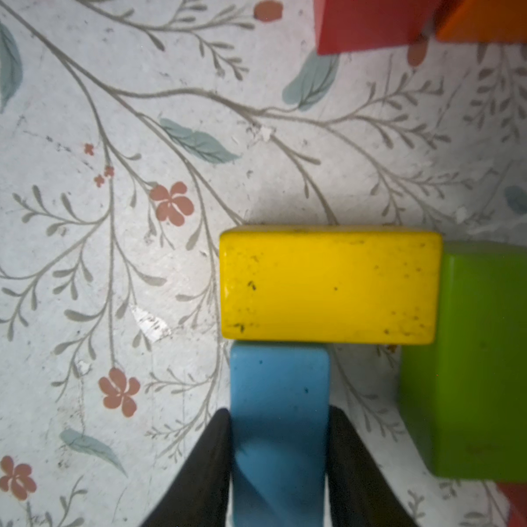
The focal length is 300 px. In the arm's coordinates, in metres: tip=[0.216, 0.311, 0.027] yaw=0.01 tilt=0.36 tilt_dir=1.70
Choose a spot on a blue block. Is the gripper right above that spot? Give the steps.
Blue block: at (279, 383)
Spot straight below the gripper: (283, 426)
Offset right in the image ≈ -0.001 m
Offset up in the image ≈ 0.019 m
Image right, in the arm's axes = (cos(yaw), sin(yaw)) = (cos(0.01), sin(0.01)) = (1.000, 0.010)
Image up, in the arm's axes = (-sin(yaw), cos(yaw)) = (-0.010, 1.000)
Move = offset right × image right + offset up × image up = -0.001 × (1.000, 0.010) + 0.019 × (-0.010, 1.000) = (-0.001, 0.019) m
New position = tip + move = (0.216, 0.311) + (-0.001, 0.019) = (0.215, 0.330) m
Length of the move = √((-0.001)² + 0.019²) = 0.019 m
Lined up (within 0.02 m)? 0.019 < 0.02, so yes
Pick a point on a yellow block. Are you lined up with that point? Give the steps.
Yellow block: at (329, 285)
Spot straight below the gripper: (283, 426)
Offset right in the image ≈ 0.012 m
Offset up in the image ≈ 0.045 m
Image right, in the arm's axes = (cos(yaw), sin(yaw)) = (cos(0.01), sin(0.01)) = (1.000, 0.010)
Image up, in the arm's axes = (-sin(yaw), cos(yaw)) = (-0.010, 1.000)
Move = offset right × image right + offset up × image up = 0.012 × (1.000, 0.010) + 0.045 × (-0.010, 1.000) = (0.012, 0.045) m
New position = tip + move = (0.216, 0.311) + (0.012, 0.045) = (0.228, 0.356) m
Length of the move = √(0.012² + 0.045²) = 0.047 m
Lined up (within 0.02 m)? 0.047 ≥ 0.02, so no
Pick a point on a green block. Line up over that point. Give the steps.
Green block: at (485, 365)
Spot straight below the gripper: (283, 426)
Offset right in the image ≈ 0.053 m
Offset up in the image ≈ 0.026 m
Image right, in the arm's axes = (cos(yaw), sin(yaw)) = (cos(0.01), sin(0.01)) = (1.000, 0.010)
Image up, in the arm's axes = (-sin(yaw), cos(yaw)) = (-0.010, 1.000)
Move = offset right × image right + offset up × image up = 0.053 × (1.000, 0.010) + 0.026 × (-0.010, 1.000) = (0.053, 0.027) m
New position = tip + move = (0.216, 0.311) + (0.053, 0.027) = (0.269, 0.338) m
Length of the move = √(0.053² + 0.027²) = 0.059 m
Lined up to begin with (within 0.02 m)? 0.059 ≥ 0.02, so no
